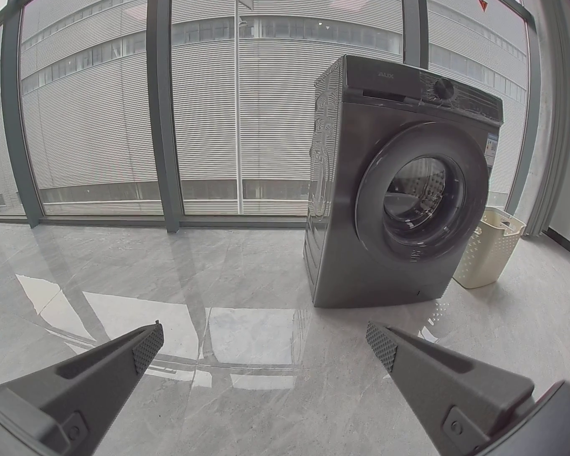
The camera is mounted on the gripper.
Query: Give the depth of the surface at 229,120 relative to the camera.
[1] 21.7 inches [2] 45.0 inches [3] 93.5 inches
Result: [2]
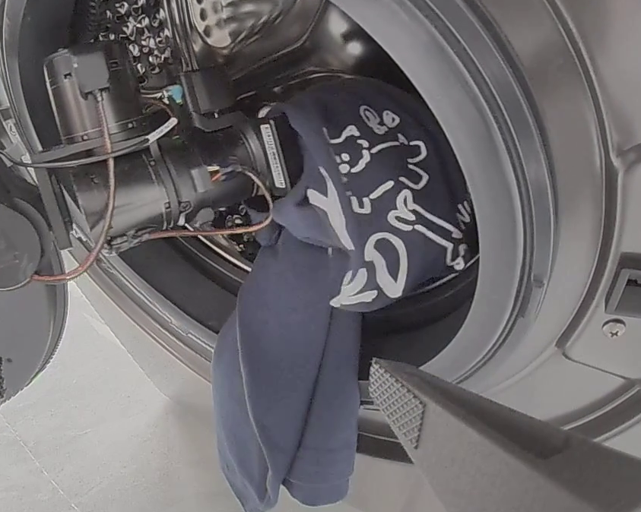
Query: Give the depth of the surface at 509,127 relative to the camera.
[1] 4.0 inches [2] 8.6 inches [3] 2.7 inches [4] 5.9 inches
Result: [1]
